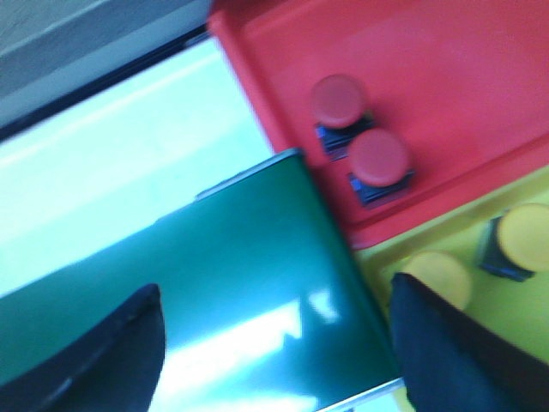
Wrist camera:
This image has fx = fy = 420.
Camera-to-point at (105, 185) range? A rough figure will do. Reply in plain English.
The scene depth at the point at (105, 185) is 38 cm.
Compute the norm of the vector from the point at (225, 243) to the point at (105, 185). A rough figure will do. Reply in plain English.
The point at (225, 243) and the point at (105, 185) sit about 17 cm from each other.
How far does the camera sit from the point at (225, 243)? A rough figure will do. Reply in plain English.
The distance between the lens and the point at (225, 243) is 27 cm.
From where the camera is, is the point at (29, 100) the more distant one compared to the point at (47, 42)?
yes
Work out how far the point at (387, 339) is from the camera's viewpoint. A rough figure will do. Reply in plain English.
The z-distance from the camera to the point at (387, 339) is 24 cm.
At what distance from the camera does the point at (516, 194) appear? A rough figure will do. Reply in plain English.
The camera sees the point at (516, 194) at a depth of 29 cm.
what is distance of the point at (120, 82) to the camera
A rough figure will do. Reply in plain English.
The point at (120, 82) is at a depth of 40 cm.
